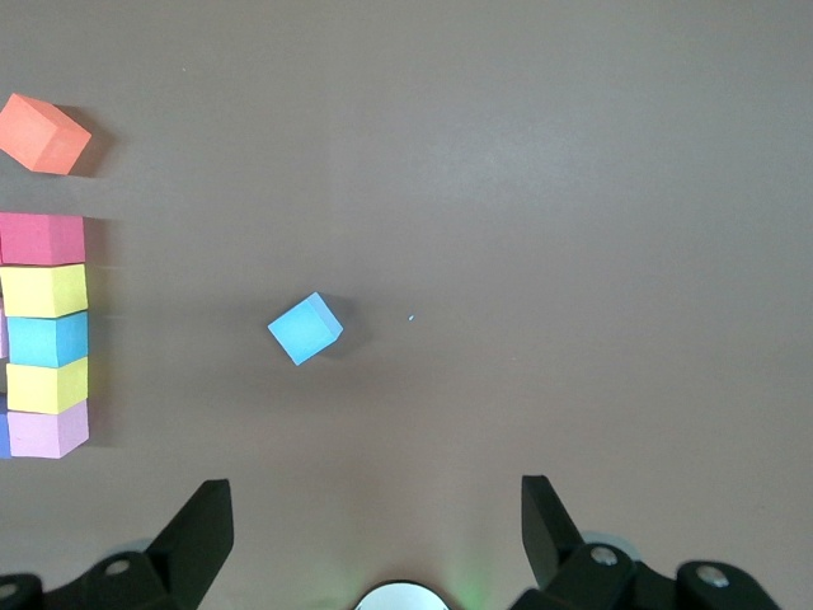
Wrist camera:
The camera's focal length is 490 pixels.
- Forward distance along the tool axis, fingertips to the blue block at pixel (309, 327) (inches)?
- 16.7 inches.
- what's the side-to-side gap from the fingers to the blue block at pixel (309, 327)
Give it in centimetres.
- 10.4 centimetres left.
